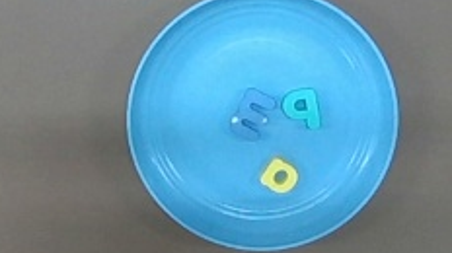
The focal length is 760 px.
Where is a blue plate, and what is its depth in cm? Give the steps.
Location: (262, 115)
Opposite edges: (127, 119), (396, 119)
Apparent span = 396 - 127 = 269 px
Real span: about 19.6 cm
Depth = focal length * real span / apparent span = 760 * 19.6 / 269 = 55.4 cm
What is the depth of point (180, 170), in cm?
57.3
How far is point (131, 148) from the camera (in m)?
0.554
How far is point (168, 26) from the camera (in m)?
0.542
